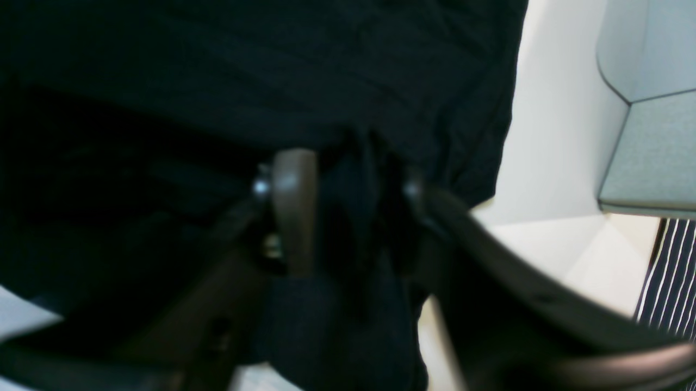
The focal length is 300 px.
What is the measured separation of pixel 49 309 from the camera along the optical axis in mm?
130

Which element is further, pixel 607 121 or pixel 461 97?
pixel 607 121

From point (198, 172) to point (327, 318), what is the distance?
103 mm

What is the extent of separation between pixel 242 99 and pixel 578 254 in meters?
0.306

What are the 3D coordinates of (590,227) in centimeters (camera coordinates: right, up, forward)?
(22.3, -2.9, 27.3)

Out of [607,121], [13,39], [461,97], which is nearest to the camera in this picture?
[13,39]

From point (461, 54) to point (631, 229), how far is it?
261 millimetres

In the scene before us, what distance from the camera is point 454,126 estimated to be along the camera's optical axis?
19.4 centimetres

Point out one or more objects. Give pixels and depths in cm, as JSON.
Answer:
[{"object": "grey panel", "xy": [647, 109], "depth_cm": 28.4}]

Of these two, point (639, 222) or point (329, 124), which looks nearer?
point (329, 124)

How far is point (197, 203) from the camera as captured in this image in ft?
0.478

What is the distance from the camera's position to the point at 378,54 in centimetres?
18.0

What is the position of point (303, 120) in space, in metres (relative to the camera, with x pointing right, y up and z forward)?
(-0.025, 0.041, 0.164)

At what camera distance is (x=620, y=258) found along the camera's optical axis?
289 mm

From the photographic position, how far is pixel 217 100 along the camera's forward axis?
0.495 feet

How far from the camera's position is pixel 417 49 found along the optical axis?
189 mm

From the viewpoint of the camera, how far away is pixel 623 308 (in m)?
0.293

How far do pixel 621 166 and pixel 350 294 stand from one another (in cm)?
28.4
